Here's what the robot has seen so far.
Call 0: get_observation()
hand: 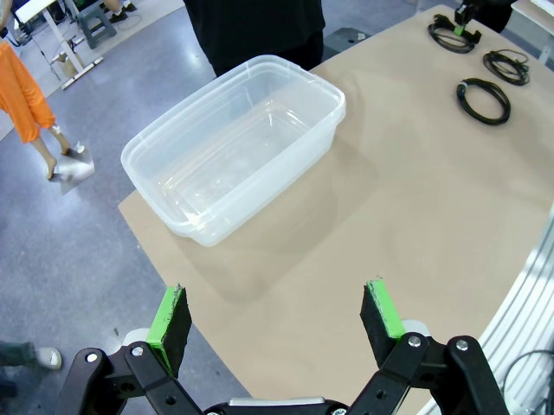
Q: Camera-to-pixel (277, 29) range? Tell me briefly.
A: Pixel (277, 29) appears at a camera distance of 0.68 meters.
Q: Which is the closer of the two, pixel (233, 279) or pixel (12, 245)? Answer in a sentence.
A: Of pixel (233, 279) and pixel (12, 245), the one in front from the camera's view is pixel (233, 279).
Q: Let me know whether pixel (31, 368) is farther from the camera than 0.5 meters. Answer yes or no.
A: yes
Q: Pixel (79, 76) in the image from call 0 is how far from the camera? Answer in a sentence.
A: The z-distance from the camera to pixel (79, 76) in the image from call 0 is 2.38 meters.
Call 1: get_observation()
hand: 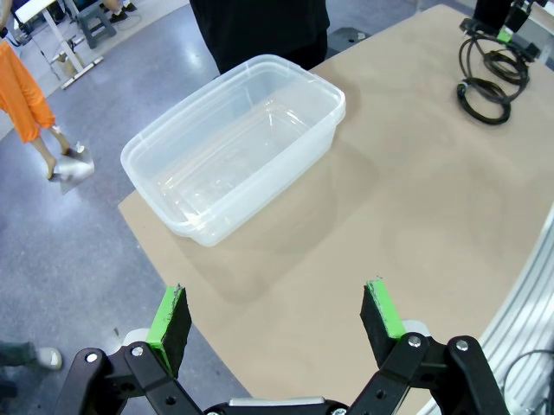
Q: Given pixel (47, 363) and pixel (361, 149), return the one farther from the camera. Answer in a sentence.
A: Comparing pixel (47, 363) with pixel (361, 149), the object at greater depth is pixel (47, 363).
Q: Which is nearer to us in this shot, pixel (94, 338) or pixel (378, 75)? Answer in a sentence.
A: In the depth comparison of pixel (94, 338) and pixel (378, 75), the closer one is pixel (378, 75).
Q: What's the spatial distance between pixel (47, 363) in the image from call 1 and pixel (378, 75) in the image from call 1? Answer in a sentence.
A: The distance of pixel (47, 363) in the image from call 1 from pixel (378, 75) in the image from call 1 is about 1.86 meters.
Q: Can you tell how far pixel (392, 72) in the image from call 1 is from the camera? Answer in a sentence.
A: Seen from the camera, pixel (392, 72) in the image from call 1 lies at a depth of 0.64 meters.
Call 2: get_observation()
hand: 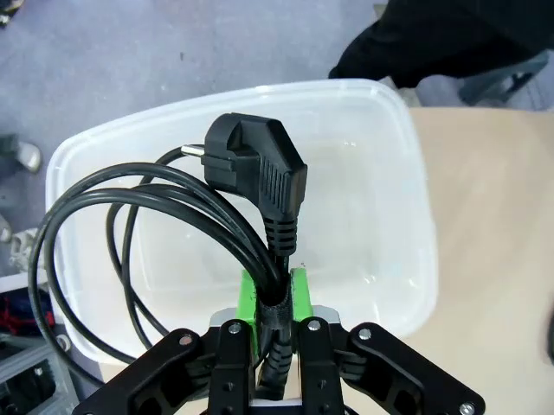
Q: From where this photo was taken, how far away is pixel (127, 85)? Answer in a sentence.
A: By my estimate, pixel (127, 85) is 1.28 meters from the camera.
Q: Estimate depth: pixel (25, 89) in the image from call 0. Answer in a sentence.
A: The z-distance from the camera to pixel (25, 89) in the image from call 0 is 1.38 meters.
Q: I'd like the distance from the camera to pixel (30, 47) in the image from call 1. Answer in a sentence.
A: From where the picture was taken, pixel (30, 47) in the image from call 1 is about 3.19 meters away.
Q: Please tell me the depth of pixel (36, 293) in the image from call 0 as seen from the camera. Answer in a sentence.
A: From the lens, pixel (36, 293) in the image from call 0 is about 1.43 meters away.
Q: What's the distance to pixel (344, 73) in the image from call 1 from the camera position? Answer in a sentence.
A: In camera coordinates, pixel (344, 73) in the image from call 1 has a depth of 0.65 meters.
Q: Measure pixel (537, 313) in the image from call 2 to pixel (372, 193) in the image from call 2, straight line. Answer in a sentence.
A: distance from pixel (537, 313) in the image from call 2 to pixel (372, 193) in the image from call 2 is roughly 0.33 meters
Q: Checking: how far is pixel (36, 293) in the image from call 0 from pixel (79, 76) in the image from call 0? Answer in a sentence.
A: Taking depth into account, pixel (36, 293) in the image from call 0 and pixel (79, 76) in the image from call 0 are 2.06 meters apart.
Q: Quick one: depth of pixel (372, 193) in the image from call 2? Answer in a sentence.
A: Pixel (372, 193) in the image from call 2 has a depth from the camera of 0.32 meters.
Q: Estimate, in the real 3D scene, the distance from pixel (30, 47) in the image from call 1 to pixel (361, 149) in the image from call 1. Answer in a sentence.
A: The direct distance between pixel (30, 47) in the image from call 1 and pixel (361, 149) in the image from call 1 works out to 5.25 meters.
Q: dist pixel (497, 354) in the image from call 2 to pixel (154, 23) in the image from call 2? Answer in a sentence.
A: Pixel (497, 354) in the image from call 2 and pixel (154, 23) in the image from call 2 are 1.76 meters apart.
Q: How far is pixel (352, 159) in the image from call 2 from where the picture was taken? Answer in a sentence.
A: Pixel (352, 159) in the image from call 2 lies at roughly 0.33 meters from the camera.
